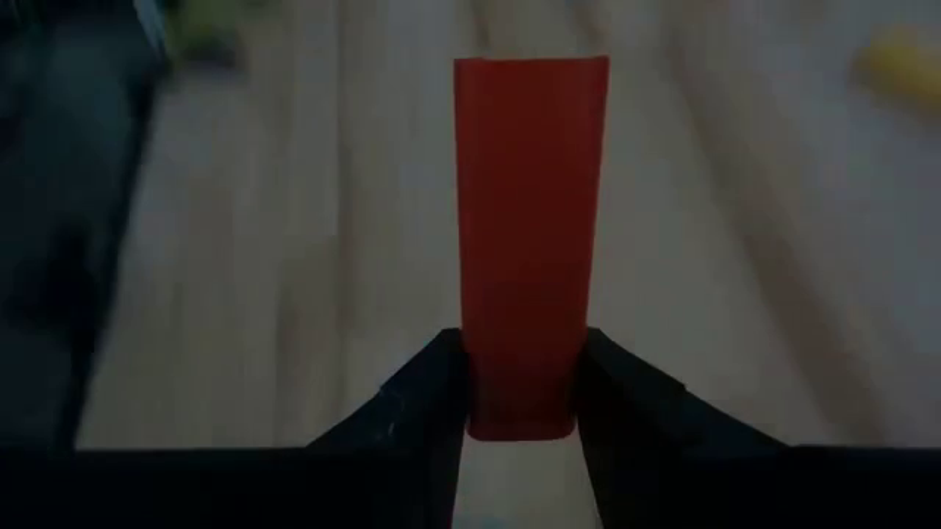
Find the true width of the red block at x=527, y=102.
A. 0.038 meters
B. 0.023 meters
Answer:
B
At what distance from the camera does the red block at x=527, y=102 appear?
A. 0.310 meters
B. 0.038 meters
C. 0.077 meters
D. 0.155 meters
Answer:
C
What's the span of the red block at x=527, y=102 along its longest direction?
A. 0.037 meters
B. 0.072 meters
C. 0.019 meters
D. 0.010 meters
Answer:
B
